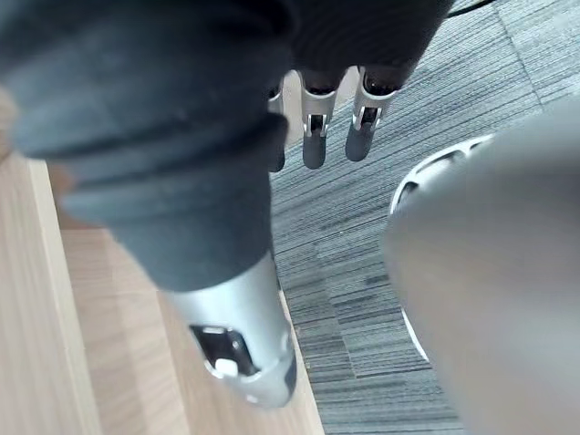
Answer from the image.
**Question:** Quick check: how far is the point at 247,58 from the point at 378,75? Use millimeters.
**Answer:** It comes to 68 millimeters.

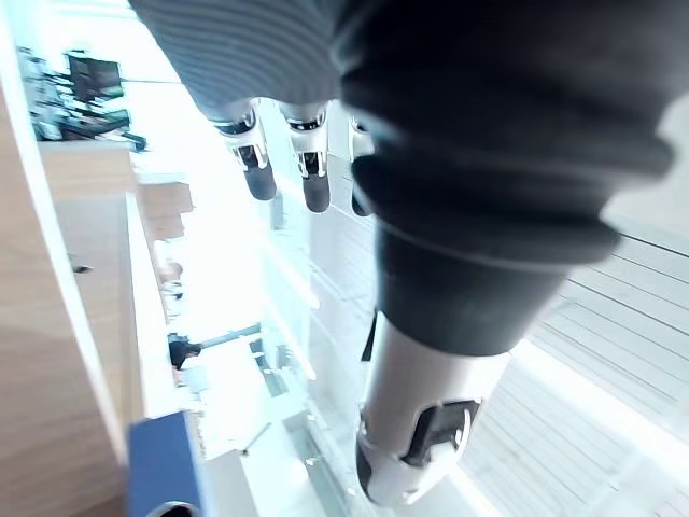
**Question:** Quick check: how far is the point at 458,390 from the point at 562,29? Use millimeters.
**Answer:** It comes to 57 millimeters.

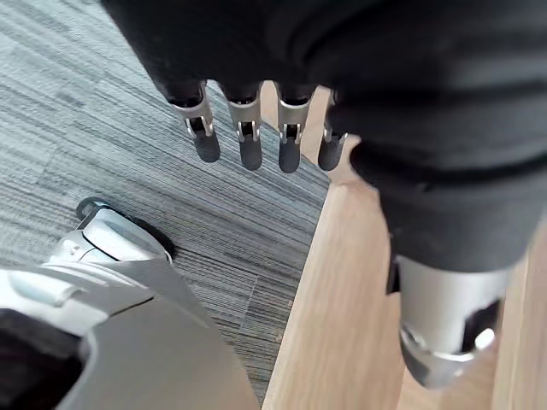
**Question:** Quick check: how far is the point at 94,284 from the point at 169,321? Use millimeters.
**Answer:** It comes to 44 millimeters.

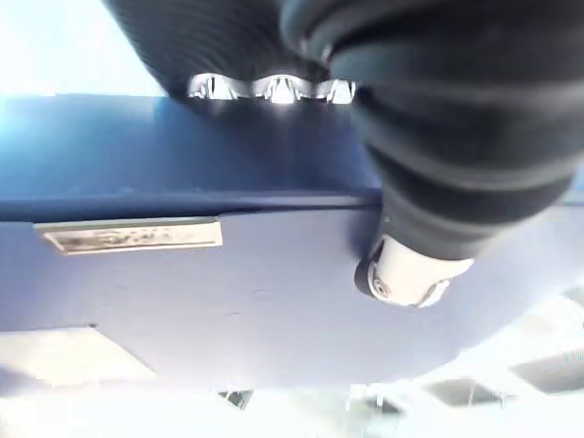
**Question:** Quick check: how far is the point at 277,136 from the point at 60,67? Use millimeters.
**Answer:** It comes to 128 millimeters.

